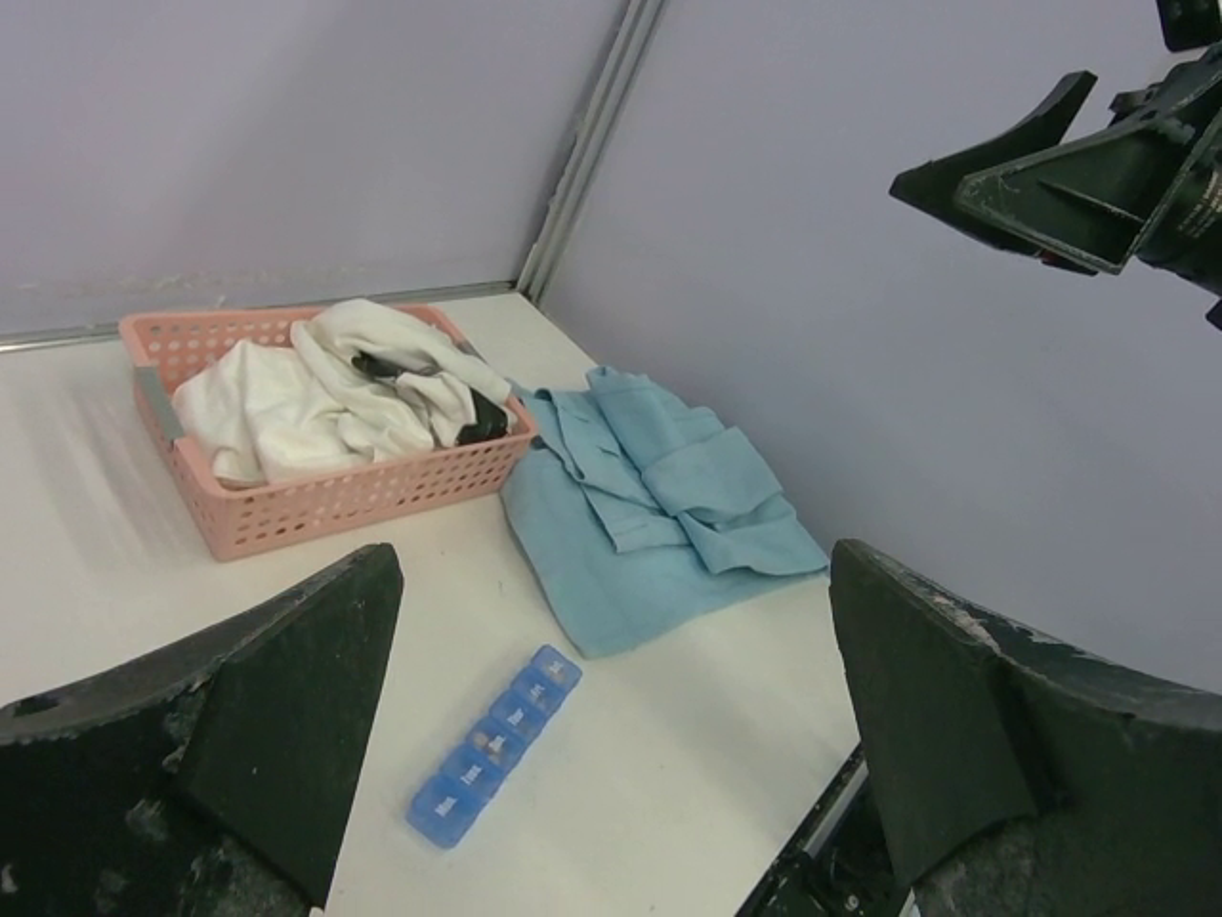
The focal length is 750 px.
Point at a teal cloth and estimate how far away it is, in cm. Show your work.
Location: (652, 516)
Edge pixels: (598, 368), (698, 614)
Size in the image = √((698 - 598)² + (614 - 368)²) = 266 px
Real size ≈ 29.2 cm
Distance = focal length × real size / size in the image = 750 × 29.2 / 266 = 82.3 cm
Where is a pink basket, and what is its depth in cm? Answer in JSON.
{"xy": [172, 344], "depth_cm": 61.0}
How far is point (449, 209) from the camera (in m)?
0.909
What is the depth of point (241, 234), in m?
0.731
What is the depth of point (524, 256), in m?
1.078
